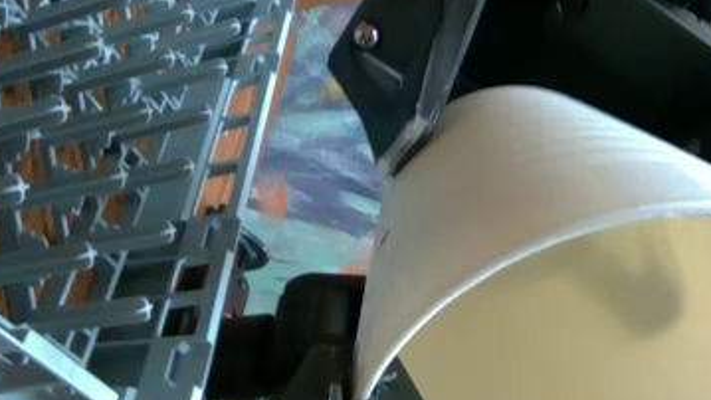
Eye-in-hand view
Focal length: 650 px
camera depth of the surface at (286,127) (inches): 41
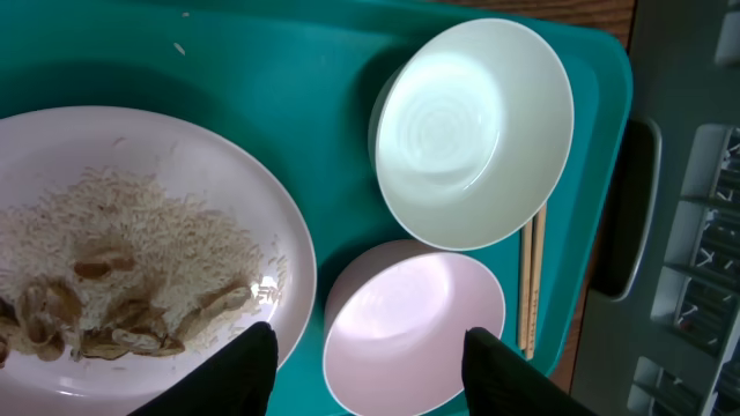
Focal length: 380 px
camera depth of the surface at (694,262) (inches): 10
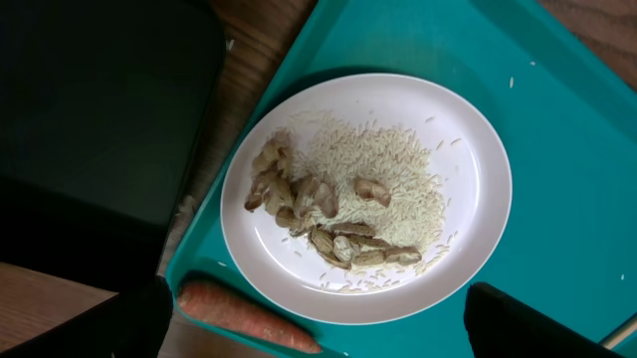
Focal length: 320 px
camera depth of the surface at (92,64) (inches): 7
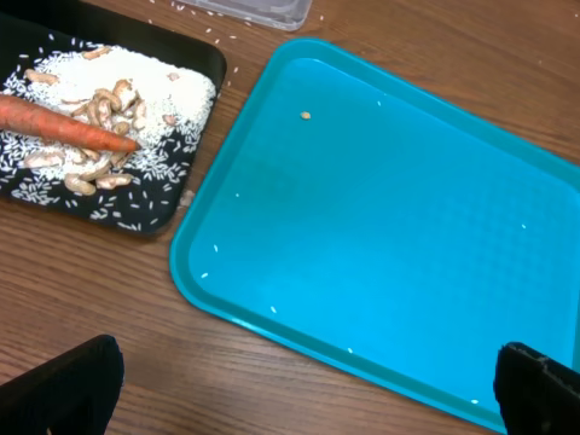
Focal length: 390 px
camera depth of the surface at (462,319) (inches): 14
